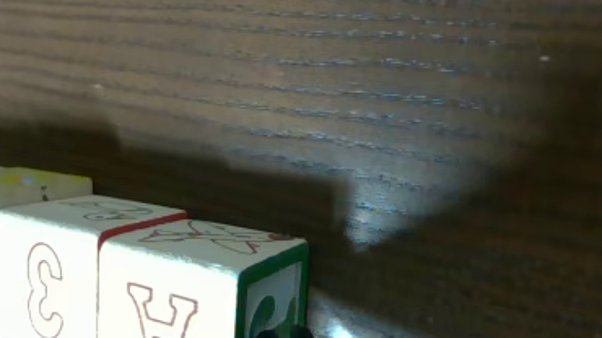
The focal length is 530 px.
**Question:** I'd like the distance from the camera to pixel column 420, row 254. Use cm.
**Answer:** About 10.2cm.

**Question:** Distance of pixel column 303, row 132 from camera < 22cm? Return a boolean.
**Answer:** true

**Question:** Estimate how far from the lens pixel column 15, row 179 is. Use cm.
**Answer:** I'd estimate 12.3cm.

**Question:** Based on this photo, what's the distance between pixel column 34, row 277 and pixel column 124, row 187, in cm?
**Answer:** Straight line: 3.5cm.

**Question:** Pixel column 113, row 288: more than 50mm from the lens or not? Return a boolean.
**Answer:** true

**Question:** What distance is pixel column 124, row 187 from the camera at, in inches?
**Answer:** Somewhere near 5.1in.

